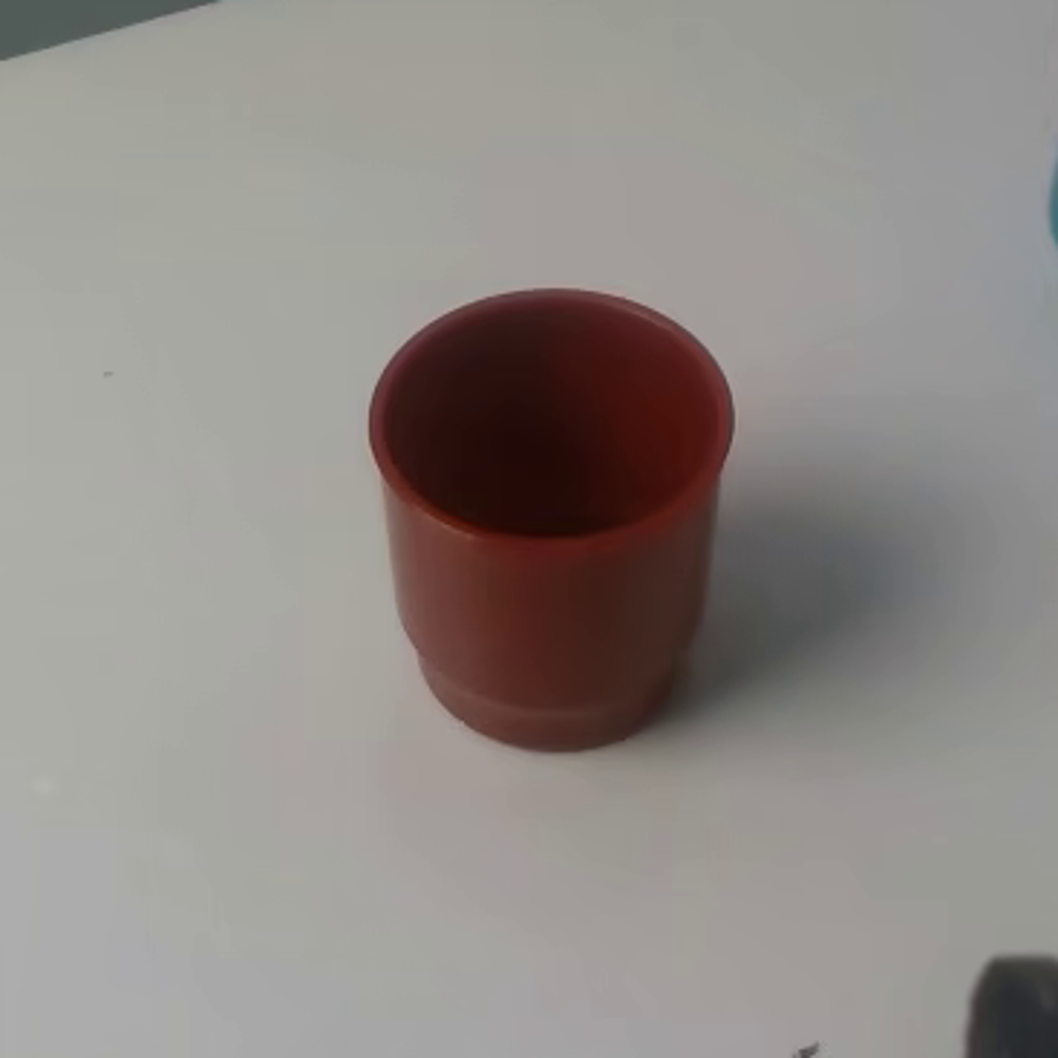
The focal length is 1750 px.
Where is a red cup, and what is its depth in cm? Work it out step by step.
Pixel: (549, 428)
Edge pixels: (550, 292), (550, 748)
Apparent span = 748 - 292 = 456 px
Actual span ≈ 10.8 cm
Distance from the camera = focal length * actual span / apparent span = 1750 * 10.8 / 456 = 41.4 cm
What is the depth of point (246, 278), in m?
0.551
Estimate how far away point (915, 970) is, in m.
0.390
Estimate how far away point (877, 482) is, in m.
0.473
